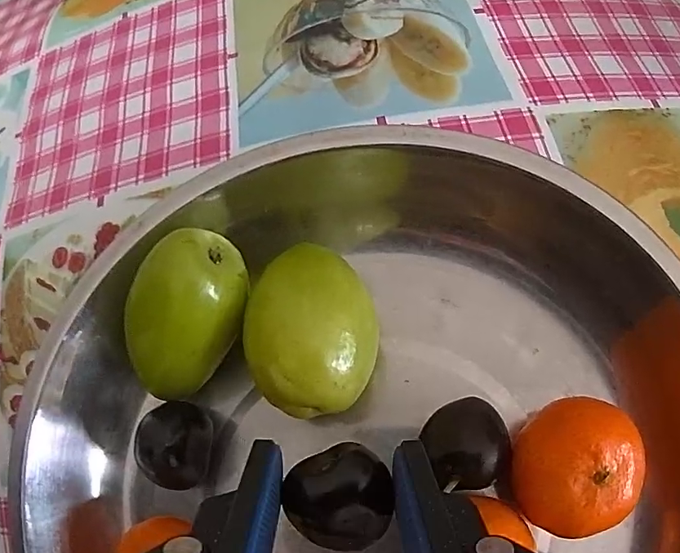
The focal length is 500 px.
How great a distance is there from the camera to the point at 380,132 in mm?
154

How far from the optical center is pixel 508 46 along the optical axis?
0.202 meters

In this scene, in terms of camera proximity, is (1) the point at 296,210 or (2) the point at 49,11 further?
(2) the point at 49,11

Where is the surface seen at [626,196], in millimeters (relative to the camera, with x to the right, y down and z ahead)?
(110, -33, 170)

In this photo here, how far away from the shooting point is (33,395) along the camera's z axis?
0.139 meters

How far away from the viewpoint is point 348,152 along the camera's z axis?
155 mm

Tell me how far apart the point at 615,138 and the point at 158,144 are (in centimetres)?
19.5

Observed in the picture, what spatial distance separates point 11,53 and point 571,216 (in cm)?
34.2

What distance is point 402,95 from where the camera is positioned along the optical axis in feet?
0.650

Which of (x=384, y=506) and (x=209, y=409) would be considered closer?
(x=384, y=506)

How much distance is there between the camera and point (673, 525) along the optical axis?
119 mm

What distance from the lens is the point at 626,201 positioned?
6.66 inches

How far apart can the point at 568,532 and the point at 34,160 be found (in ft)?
0.914

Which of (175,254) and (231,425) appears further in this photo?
(231,425)

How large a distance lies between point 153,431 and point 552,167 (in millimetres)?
146

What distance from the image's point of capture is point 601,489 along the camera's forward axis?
107mm

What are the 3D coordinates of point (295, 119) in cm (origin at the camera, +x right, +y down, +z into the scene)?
(-1.8, -6.5, 20.1)
